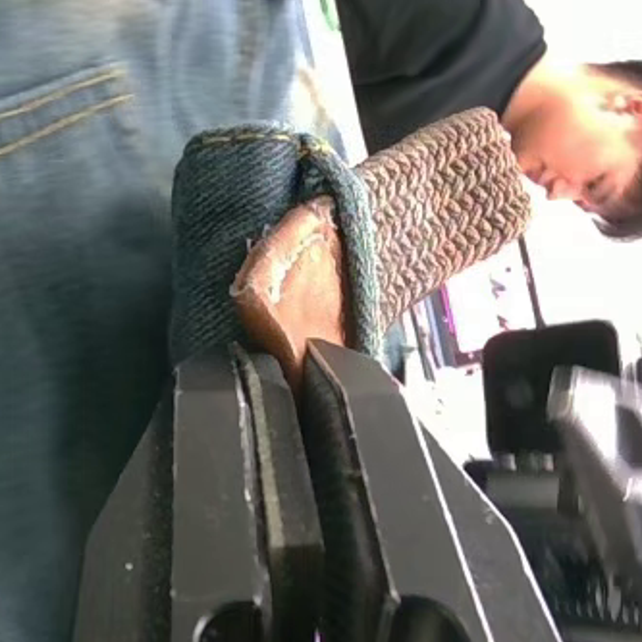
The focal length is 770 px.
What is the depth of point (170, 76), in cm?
22.1
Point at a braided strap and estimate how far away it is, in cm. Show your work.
Position in the image: (450, 203)
Opposite edges: (396, 145), (464, 268)
Apparent span = √((464 − 396)² + (268 − 145)²) = 141 px
Real span ≈ 3.0 cm
Depth = focal length × real span / apparent span = 770 × 3.0 / 141 = 16.4 cm
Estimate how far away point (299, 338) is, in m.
0.096
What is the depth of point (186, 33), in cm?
23.7
